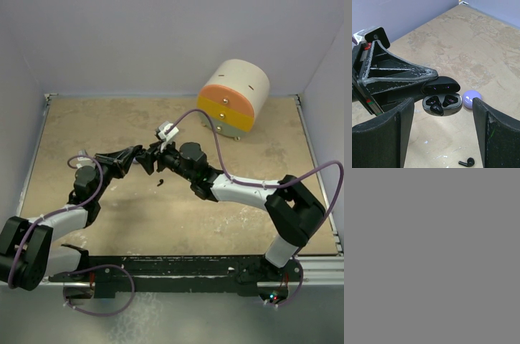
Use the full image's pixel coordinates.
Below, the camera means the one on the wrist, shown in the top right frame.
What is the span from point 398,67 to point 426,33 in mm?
422

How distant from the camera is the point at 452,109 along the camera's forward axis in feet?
0.528

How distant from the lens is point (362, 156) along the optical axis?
6.2cm

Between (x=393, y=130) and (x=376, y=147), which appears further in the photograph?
(x=393, y=130)

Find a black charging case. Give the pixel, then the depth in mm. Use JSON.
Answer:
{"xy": [442, 102], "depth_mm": 164}

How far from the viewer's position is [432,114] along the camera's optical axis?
169 mm

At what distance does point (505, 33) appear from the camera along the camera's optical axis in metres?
0.475

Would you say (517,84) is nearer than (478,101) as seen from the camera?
No

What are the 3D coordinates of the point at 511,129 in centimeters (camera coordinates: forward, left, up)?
(6.3, -3.6, -2.2)

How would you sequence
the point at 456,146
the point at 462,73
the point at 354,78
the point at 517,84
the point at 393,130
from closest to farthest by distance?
the point at 393,130, the point at 354,78, the point at 456,146, the point at 517,84, the point at 462,73

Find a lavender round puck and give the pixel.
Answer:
(471, 99)

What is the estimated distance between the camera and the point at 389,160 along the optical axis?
0.084m

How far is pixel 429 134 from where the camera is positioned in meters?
0.327

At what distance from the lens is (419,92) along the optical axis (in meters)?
0.176

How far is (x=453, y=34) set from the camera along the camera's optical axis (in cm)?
52.6

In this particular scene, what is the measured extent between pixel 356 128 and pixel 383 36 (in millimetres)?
222

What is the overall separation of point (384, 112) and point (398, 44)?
42.9 cm

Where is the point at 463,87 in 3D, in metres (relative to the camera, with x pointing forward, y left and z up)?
(0.383, -0.079, -0.008)

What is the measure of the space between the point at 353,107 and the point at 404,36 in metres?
0.327
